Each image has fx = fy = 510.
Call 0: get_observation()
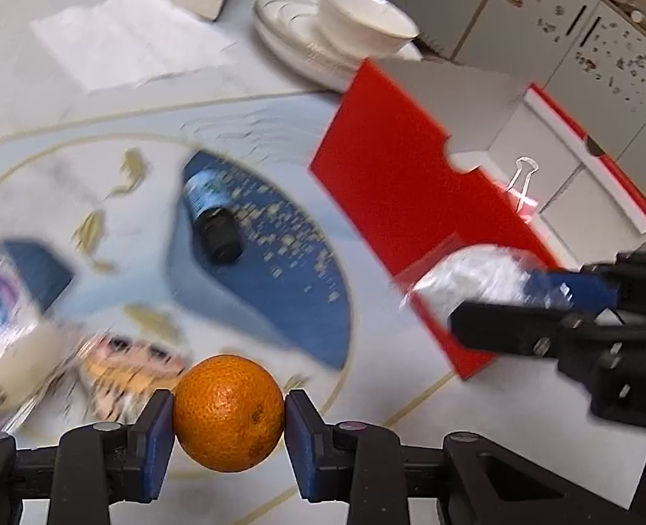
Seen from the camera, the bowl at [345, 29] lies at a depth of 47.4cm.
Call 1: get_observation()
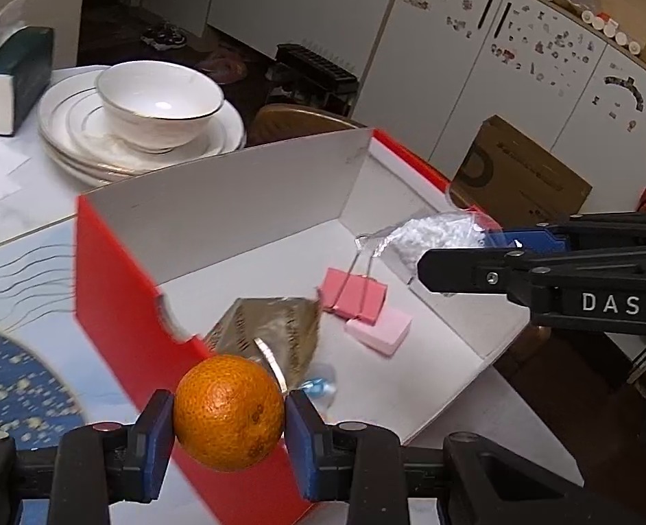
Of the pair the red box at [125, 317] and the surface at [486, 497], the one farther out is the red box at [125, 317].
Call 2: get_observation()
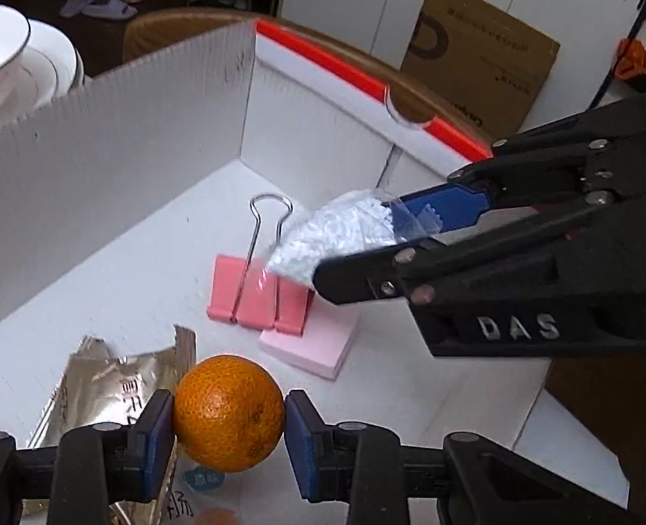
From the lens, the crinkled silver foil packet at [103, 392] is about 17.7cm away.
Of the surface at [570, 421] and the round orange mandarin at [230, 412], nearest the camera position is the round orange mandarin at [230, 412].
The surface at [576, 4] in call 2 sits 130.4cm from the camera.
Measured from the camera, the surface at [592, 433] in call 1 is 154.4cm away.
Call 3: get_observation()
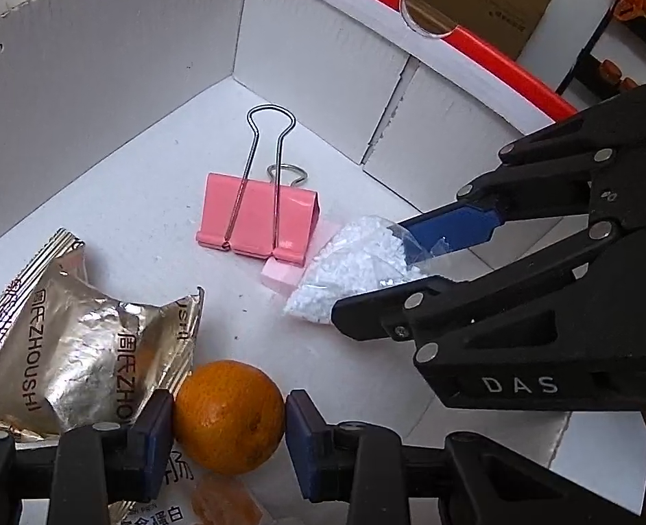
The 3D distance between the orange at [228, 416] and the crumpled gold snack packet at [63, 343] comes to 6.4cm.
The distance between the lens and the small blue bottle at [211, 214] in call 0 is 30.7cm.
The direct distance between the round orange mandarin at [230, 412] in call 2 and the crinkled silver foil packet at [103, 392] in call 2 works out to 7.2cm.
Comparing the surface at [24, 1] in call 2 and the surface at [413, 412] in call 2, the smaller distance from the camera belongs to the surface at [413, 412] in call 2.
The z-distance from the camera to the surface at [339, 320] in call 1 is 41.5cm.
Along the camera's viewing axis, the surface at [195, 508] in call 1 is 26.5cm out.
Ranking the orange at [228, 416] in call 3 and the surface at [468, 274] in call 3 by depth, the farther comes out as the surface at [468, 274] in call 3.
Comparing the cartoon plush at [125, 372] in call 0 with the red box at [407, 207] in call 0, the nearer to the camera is the cartoon plush.
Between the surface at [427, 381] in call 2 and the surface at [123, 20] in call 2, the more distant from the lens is the surface at [123, 20] in call 2.
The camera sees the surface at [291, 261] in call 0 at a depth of 33.9cm.
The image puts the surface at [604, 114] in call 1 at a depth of 152.7cm.
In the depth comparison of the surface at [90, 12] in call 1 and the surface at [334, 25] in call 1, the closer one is the surface at [334, 25] in call 1.
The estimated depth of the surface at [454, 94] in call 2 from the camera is 159.7cm.
